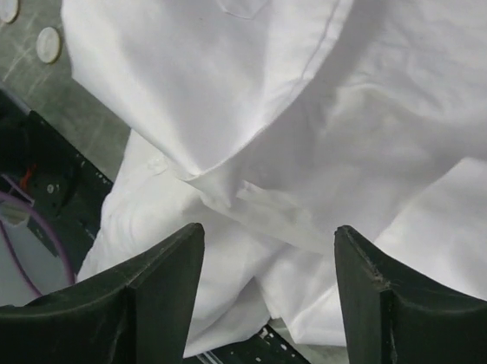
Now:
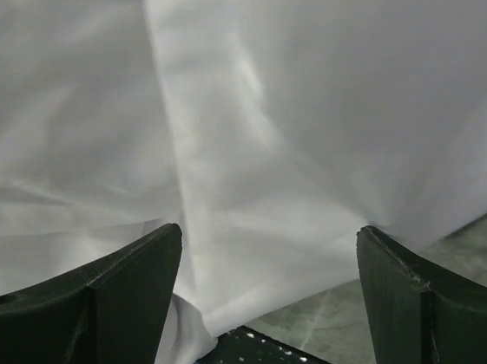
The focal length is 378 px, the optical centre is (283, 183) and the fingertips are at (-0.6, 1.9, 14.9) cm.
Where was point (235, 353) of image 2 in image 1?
[256, 353]
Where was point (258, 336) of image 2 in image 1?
[289, 349]
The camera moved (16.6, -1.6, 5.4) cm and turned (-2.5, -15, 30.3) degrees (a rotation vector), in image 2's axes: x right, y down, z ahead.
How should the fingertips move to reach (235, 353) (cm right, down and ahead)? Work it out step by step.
Match in image 1: (256, 353)
Lens distortion: small
Without the rotation = (256, 353) rotated by (2.5, 15, -30.3) degrees = (440, 305)
Disparity in x = 440 - 235 = 205 px
Pixels from centre = 440 - 283 = 157 px
Depth = (focal length * move right - pixels from centre * move ahead) / disparity = (378 * 16.6 - 157 * 5.4) / 205 = (6274.8 - 847.8) / 205 = 5427 / 205 = 26.5 cm
Right of the camera = (x - centre x) * depth / focal length = (235 - 283) * 26.5 / 378 = -3.4 cm
Down from the camera = (y - centre y) * depth / focal length = (353 - 183) * 26.5 / 378 = 11.9 cm
From the fingertips = (right, down, depth) - fingertips = (-3.4, 11.9, 26.5) - (-0.6, 1.9, 14.9) = (-2.8, 10.0, 11.6) cm
Would the fingertips close on that exact spot? no
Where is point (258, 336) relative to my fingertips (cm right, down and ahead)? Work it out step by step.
Match in image 1: (289, 349)
Lens distortion: small
Without the rotation = (289, 349) rotated by (2.5, 15, -30.3) degrees = (470, 288)
Disparity in x = 470 - 258 = 212 px
Pixels from centre = 470 - 283 = 187 px
Depth = (focal length * move right - pixels from centre * move ahead) / disparity = (378 * 16.6 - 187 * 5.4) / 212 = (6274.8 - 1009.8) / 212 = 5265 / 212 = 24.8 cm
Right of the camera = (x - centre x) * depth / focal length = (258 - 283) * 24.8 / 378 = -1.6 cm
Down from the camera = (y - centre y) * depth / focal length = (336 - 183) * 24.8 / 378 = 10.0 cm
From the fingertips = (right, down, depth) - fingertips = (-1.6, 10.0, 24.8) - (-0.6, 1.9, 14.9) = (-1.0, 8.1, 9.9) cm
Would the fingertips close on that exact spot? no
